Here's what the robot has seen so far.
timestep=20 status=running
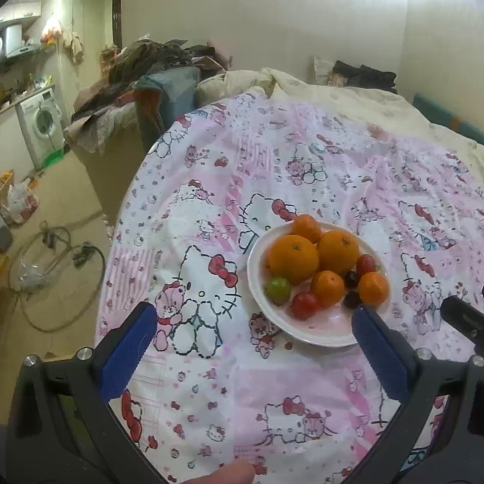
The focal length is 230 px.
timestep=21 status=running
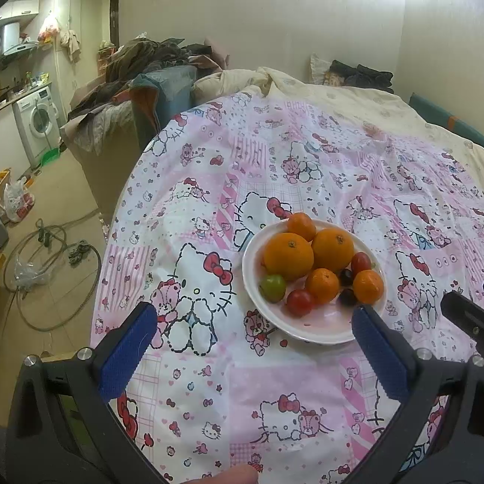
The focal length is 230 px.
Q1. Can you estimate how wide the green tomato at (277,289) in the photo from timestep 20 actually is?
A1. It measures about 3.4 cm.

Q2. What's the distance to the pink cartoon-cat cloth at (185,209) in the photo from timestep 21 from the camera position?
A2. I'd say 32.8 cm.

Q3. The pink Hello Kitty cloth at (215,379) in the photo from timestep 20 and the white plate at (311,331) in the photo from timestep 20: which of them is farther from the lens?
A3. The white plate lies farther out.

